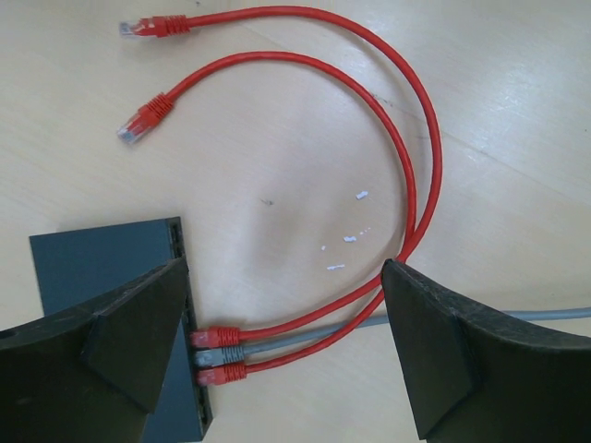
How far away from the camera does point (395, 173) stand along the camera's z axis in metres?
0.252

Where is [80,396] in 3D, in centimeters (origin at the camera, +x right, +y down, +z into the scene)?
(-4.7, 3.7, 7.7)

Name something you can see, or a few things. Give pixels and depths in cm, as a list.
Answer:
- red plug (217, 335): 25.2 cm
- switch (102, 269): 24.5 cm
- grey plug (223, 354): 25.4 cm

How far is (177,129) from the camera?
260 mm

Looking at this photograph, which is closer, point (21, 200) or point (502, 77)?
point (502, 77)

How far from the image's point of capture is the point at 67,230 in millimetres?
271

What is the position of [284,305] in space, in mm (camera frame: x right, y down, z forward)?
(-10, 58, 264)

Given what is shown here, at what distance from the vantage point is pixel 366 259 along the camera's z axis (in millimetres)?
258

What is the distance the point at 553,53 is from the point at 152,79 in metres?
0.277

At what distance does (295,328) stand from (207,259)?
8.1 cm

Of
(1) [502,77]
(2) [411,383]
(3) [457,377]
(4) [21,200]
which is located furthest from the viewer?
(4) [21,200]

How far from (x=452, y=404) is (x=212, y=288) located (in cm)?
20.7

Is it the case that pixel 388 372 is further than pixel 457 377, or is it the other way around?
pixel 388 372

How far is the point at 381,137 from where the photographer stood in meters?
0.251

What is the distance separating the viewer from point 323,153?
0.254m

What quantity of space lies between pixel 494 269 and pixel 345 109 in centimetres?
15.3

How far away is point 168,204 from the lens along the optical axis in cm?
26.5

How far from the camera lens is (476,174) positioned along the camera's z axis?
24.9cm
